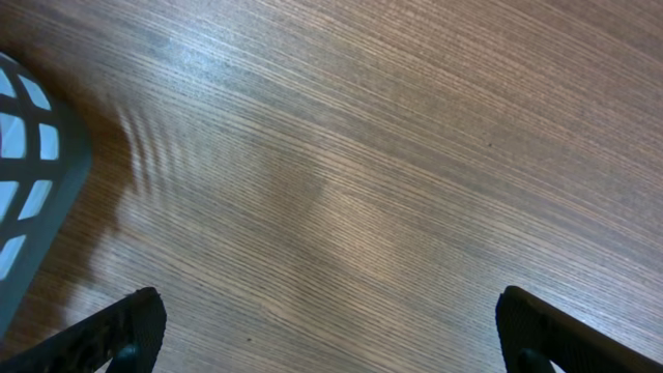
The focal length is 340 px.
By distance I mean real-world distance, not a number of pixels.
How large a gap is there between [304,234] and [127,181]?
12.0 cm

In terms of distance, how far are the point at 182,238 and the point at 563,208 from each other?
26.6 centimetres

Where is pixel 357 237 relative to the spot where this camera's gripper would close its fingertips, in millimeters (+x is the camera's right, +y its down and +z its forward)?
(18, 1, 134)

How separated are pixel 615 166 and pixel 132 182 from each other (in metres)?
0.337

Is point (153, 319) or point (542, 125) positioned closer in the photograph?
point (153, 319)

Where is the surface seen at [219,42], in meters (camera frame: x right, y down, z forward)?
(-0.075, -0.095, 0.220)

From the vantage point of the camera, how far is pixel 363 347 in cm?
23.2

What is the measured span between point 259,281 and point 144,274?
7.6 cm

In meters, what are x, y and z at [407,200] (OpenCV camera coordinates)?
(0.051, 0.009, 0.231)

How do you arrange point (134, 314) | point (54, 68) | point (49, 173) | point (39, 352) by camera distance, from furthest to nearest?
1. point (54, 68)
2. point (49, 173)
3. point (134, 314)
4. point (39, 352)

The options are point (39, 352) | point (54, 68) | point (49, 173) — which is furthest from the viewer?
point (54, 68)

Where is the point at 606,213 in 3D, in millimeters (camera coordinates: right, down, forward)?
(199, 19, 241)

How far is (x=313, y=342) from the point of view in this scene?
230 mm

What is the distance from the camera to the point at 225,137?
8.73 inches

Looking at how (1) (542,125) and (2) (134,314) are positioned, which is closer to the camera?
(2) (134,314)

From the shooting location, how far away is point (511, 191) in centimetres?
23.6

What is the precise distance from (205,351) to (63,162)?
14.5 cm

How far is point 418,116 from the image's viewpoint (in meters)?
0.230

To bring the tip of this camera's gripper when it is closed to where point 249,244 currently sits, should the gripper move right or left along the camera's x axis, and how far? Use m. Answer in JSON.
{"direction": "left", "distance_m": 0.055}

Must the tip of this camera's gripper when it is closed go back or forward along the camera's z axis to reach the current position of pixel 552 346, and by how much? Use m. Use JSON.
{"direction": "back", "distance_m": 0.023}

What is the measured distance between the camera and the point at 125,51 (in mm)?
216

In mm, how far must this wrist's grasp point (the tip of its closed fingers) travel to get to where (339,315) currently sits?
146

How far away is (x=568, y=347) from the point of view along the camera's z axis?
0.068 meters

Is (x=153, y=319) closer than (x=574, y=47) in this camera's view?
Yes

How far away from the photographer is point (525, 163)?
0.775 ft

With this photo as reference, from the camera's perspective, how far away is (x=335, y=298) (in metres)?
0.230

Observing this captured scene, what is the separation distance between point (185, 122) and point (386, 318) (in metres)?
0.189
